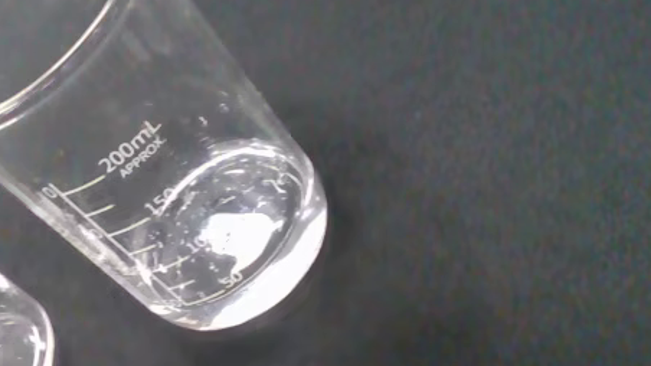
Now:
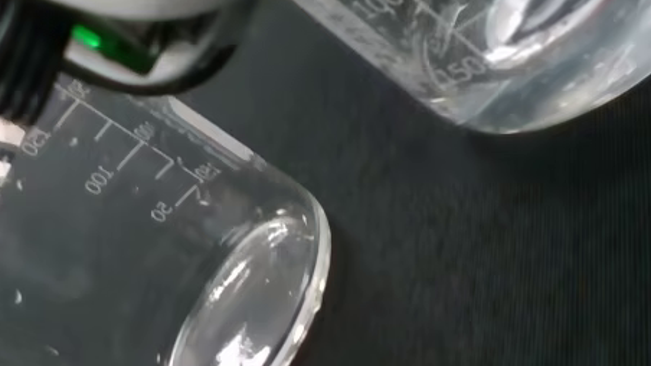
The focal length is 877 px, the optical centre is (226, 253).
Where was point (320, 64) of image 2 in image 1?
hidden
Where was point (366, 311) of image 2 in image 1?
out of view
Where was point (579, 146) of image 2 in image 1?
[202, 340]
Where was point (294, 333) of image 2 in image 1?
out of view
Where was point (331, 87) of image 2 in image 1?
hidden
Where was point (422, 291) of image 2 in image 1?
out of view
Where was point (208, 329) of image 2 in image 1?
out of view
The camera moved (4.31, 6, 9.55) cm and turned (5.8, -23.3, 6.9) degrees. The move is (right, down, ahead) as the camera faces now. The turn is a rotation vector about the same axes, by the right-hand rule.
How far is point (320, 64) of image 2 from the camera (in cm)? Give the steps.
Same point in image 1: hidden, so can't triangulate
Estimated depth: about 23.3 cm
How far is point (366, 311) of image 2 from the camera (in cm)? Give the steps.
Same point in image 1: out of view, so can't triangulate
Estimated depth: about 15.5 cm
